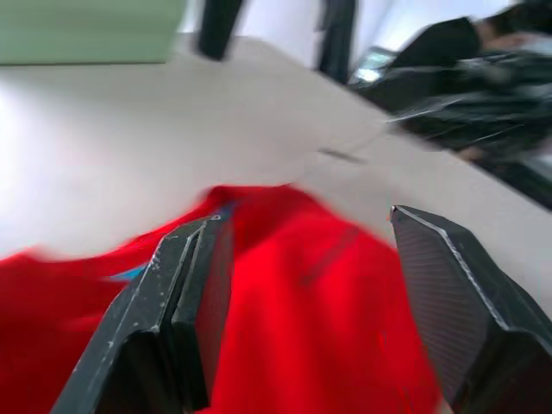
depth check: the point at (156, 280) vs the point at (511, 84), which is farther point at (511, 84)
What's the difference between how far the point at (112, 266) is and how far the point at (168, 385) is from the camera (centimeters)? 10.7
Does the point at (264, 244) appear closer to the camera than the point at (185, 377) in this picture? No
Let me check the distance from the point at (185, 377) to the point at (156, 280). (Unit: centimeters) 1.9
